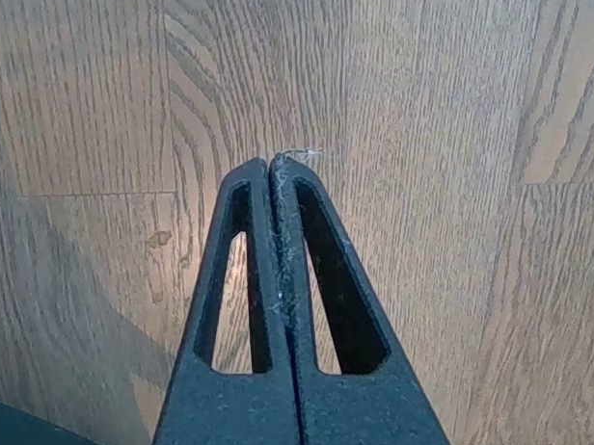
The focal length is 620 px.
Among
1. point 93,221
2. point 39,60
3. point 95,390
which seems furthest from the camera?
point 95,390

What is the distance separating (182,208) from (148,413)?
0.209 meters

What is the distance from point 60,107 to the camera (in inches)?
16.82

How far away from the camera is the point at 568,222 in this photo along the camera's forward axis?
500 millimetres

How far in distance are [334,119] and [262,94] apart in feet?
0.179

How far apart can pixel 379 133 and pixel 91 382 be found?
328 millimetres

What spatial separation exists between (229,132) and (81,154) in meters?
0.112

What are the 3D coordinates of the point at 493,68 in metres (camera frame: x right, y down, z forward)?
(0.133, -0.106, 0.442)

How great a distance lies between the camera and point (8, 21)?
0.398 m

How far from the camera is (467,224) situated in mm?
493

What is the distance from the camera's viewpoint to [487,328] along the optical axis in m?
0.536

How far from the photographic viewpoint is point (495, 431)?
0.585 meters

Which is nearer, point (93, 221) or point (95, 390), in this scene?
point (93, 221)

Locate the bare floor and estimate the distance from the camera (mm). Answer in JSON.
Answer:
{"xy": [563, 45], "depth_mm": 441}

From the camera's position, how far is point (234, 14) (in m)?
0.411

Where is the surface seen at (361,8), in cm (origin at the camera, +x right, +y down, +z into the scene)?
(4.1, -14.3, 41.7)

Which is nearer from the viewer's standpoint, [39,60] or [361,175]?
[39,60]

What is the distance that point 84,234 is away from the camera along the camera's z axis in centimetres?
47.2
